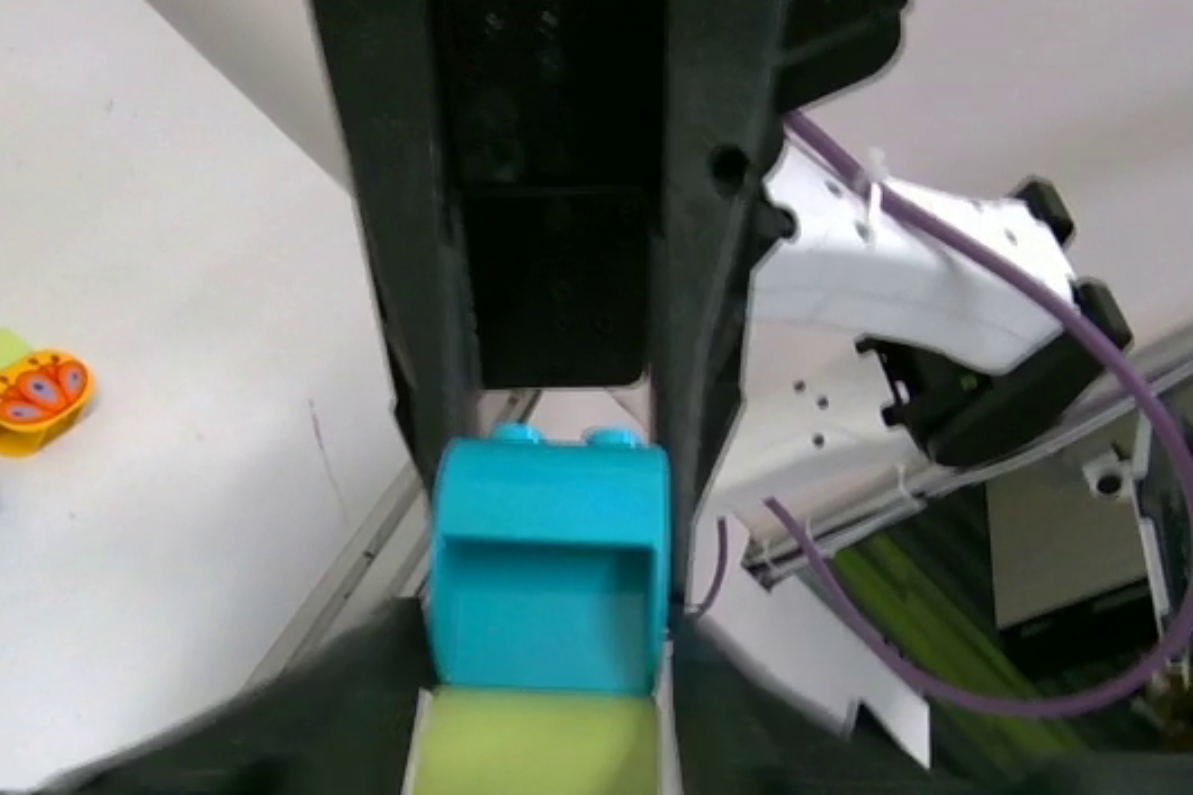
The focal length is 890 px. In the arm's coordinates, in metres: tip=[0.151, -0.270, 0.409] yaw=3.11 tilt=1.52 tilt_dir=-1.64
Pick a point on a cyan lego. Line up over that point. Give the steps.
Cyan lego: at (548, 566)
Going straight down, the gripper lands at: (540, 622)
Gap right in the picture ≈ -0.013 m
Gap up in the picture ≈ -0.003 m
Picture right, in the arm's axes = (cos(yaw), sin(yaw)) = (cos(3.11), sin(3.11)) = (-1.000, 0.032)
Picture up, in the arm's axes = (-sin(yaw), cos(yaw)) = (-0.032, -1.000)
Move = gap right × picture right + gap up × picture up = -0.013 × (-1.000, 0.032) + (-0.003) × (-0.032, -1.000) = (0.013, 0.003) m
Target = tip + move = (0.151, -0.270) + (0.013, 0.003) = (0.164, -0.267) m
Distance to move = √(0.013² + 0.003²) = 0.013 m
Lined up before the move (within 0.02 m)? 0.013 < 0.02, so yes
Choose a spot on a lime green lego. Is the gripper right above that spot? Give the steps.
Lime green lego: at (534, 769)
Going straight down, the gripper lands at: (540, 622)
Gap right in the picture ≈ -0.007 m
Gap up in the picture ≈ -0.030 m
Picture right, in the arm's axes = (cos(yaw), sin(yaw)) = (cos(3.11), sin(3.11)) = (-1.000, 0.032)
Picture up, in the arm's axes = (-sin(yaw), cos(yaw)) = (-0.032, -1.000)
Move = gap right × picture right + gap up × picture up = -0.007 × (-1.000, 0.032) + (-0.030) × (-0.032, -1.000) = (0.008, 0.030) m
Target = tip + move = (0.151, -0.270) + (0.008, 0.030) = (0.159, -0.240) m
Distance to move = √(0.008² + 0.030²) = 0.031 m
Lined up (within 0.02 m)? 0.031 ≥ 0.02, so no
